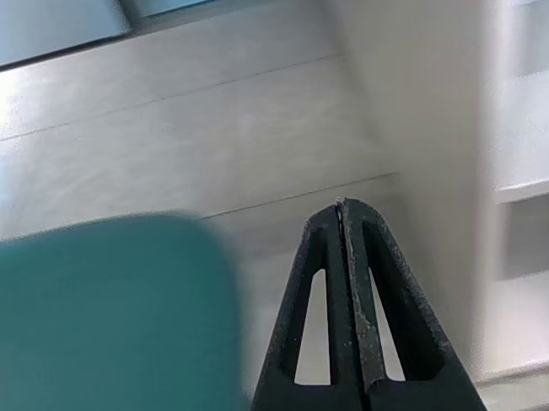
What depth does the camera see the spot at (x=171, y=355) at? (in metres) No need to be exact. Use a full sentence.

The camera's distance to the spot at (x=171, y=355) comes out to 0.3 m.

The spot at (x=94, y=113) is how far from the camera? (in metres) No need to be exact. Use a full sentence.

Looking through the camera, the spot at (x=94, y=113) is about 1.7 m away.

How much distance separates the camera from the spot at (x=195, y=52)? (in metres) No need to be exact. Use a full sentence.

The z-distance from the camera to the spot at (x=195, y=52) is 1.8 m.

